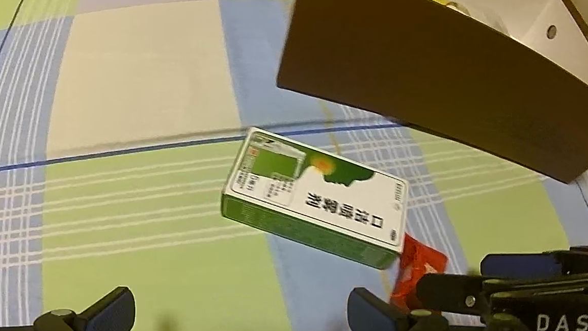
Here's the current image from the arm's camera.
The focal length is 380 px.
A vertical line starts at the photo's centre and slides sideways. To reach a side edge without ever crossing the brown box @ (535, 96), which way should it slide, right or left?
Left.
Sliding the small red packet @ (419, 259) straight sideways out of the frame, which way is the longer trip, right or left?
Left.
In a 1x2 grid whose cells are indexed by decreasing x, which cell contains the brown box @ (535, 96), column 0 or column 1?
Column 0.
